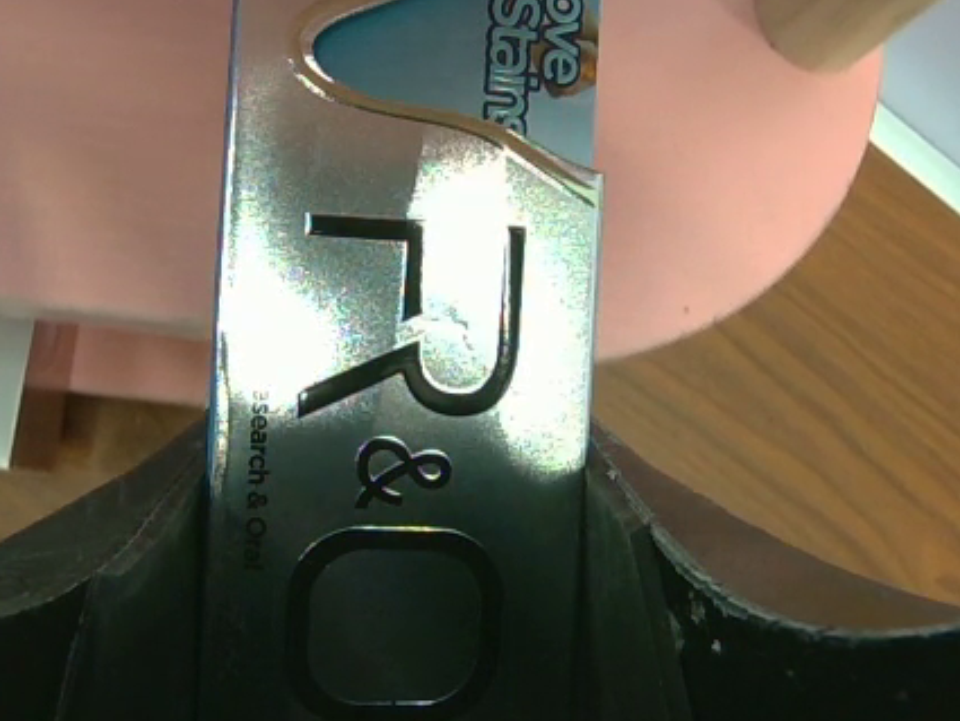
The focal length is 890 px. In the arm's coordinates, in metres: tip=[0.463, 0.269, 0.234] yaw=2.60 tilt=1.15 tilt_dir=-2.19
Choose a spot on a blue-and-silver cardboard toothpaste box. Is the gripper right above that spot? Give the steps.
Blue-and-silver cardboard toothpaste box: at (409, 317)
Spot straight below the gripper: (395, 414)
Gap right in the picture ≈ -0.005 m
Gap up in the picture ≈ 0.005 m
Picture right, in the arm's axes = (cos(yaw), sin(yaw)) = (cos(2.60), sin(2.60)) = (-0.857, 0.516)
Picture up, in the arm's axes = (-sin(yaw), cos(yaw)) = (-0.516, -0.857)
Move = gap right * picture right + gap up * picture up = -0.005 * (-0.857, 0.516) + 0.005 * (-0.516, -0.857) = (0.002, -0.007) m
New position = tip + move = (0.463, 0.269) + (0.002, -0.007) = (0.465, 0.262) m
Distance to move = sqrt(0.002^2 + (-0.007)^2) = 0.007 m
Lined up (within 0.02 m)? 0.007 < 0.02, so yes
